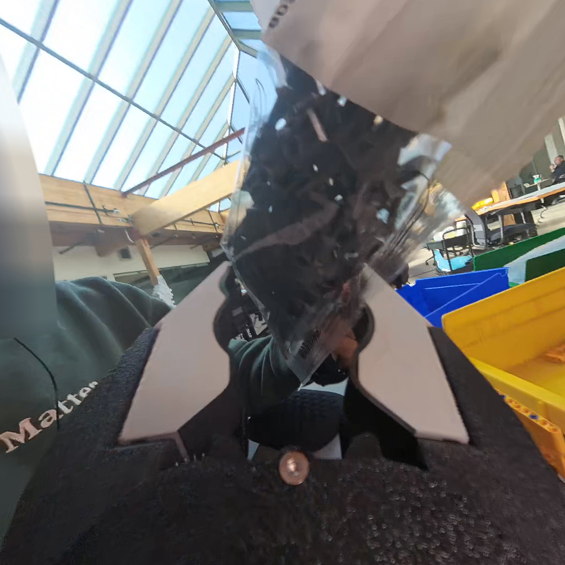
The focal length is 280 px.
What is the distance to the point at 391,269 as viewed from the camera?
0.296 feet

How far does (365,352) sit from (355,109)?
6.5 cm

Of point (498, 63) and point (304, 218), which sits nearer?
point (498, 63)

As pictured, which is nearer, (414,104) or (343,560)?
(343,560)

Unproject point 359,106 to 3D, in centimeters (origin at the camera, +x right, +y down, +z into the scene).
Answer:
(1.9, -4.3, 6.7)

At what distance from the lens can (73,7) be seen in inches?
159.19

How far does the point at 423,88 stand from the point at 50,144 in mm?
6689

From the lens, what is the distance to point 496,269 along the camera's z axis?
1.602 feet

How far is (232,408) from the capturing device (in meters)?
0.07

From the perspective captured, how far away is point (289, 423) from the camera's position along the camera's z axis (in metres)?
0.41

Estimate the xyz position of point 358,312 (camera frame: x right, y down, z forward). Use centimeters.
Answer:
(2.9, 1.1, 9.9)

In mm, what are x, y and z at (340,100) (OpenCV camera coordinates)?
(15, -45, 69)

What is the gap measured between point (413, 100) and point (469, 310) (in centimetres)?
39.3

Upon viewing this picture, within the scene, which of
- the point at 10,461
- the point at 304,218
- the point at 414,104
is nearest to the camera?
the point at 414,104

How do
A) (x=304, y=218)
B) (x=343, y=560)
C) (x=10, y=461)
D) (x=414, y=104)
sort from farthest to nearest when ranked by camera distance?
(x=10, y=461) → (x=304, y=218) → (x=414, y=104) → (x=343, y=560)

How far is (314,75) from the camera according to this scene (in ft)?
0.22

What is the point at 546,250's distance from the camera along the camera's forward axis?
47.8cm

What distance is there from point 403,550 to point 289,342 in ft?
0.27

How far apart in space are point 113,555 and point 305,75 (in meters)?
0.10

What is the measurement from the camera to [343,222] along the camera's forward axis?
0.08 metres

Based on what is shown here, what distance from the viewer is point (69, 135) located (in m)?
5.08

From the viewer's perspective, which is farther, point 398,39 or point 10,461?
point 10,461

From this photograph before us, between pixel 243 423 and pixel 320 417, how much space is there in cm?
12.5
